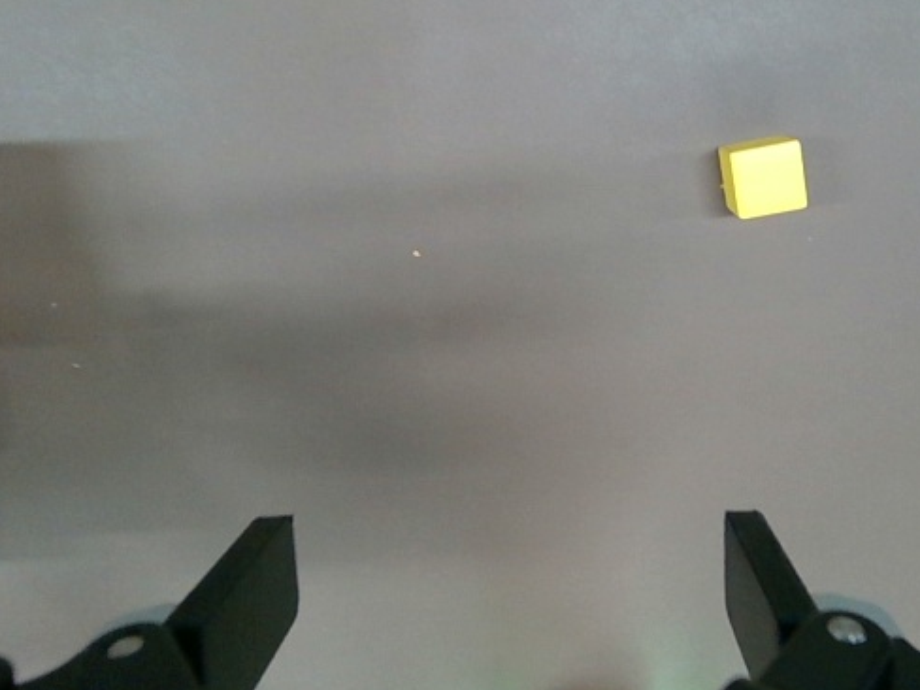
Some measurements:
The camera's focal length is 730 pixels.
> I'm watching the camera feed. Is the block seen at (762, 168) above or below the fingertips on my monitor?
above
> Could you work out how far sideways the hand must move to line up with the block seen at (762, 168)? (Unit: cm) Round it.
15 right
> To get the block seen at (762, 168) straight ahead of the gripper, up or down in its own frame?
up
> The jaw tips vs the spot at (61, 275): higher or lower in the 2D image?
lower
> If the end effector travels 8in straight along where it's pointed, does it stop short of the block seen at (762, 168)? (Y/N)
Y
